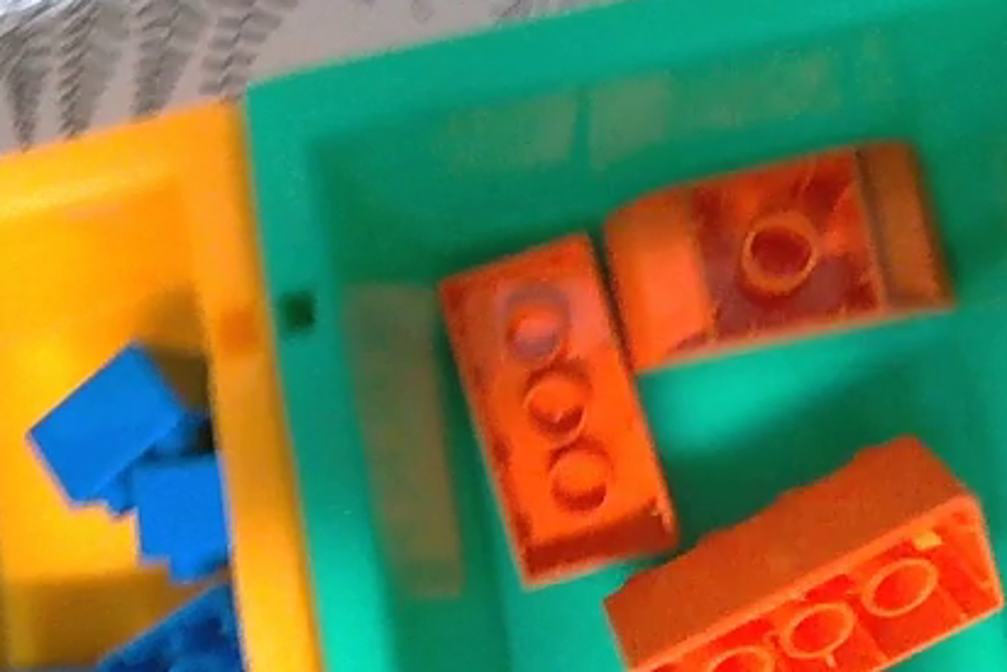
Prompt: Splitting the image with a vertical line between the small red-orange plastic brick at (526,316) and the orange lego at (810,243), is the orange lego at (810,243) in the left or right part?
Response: Right

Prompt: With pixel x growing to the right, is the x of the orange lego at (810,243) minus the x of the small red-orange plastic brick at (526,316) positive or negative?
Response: Positive

